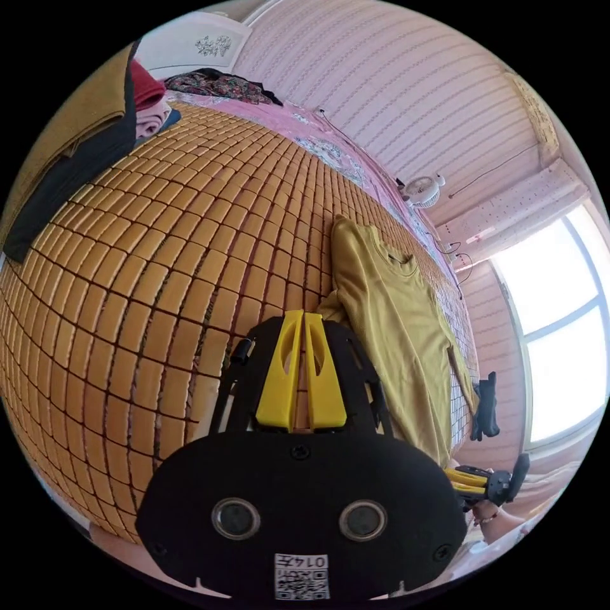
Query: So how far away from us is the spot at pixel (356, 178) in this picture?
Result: 515 mm
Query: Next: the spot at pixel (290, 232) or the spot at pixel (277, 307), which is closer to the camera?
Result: The spot at pixel (277, 307)
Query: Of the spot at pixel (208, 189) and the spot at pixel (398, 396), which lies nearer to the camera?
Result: The spot at pixel (208, 189)
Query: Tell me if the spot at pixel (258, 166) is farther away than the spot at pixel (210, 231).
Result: Yep
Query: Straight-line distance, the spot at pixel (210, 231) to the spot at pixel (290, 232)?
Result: 106 mm
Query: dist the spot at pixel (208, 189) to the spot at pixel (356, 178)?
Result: 549 mm
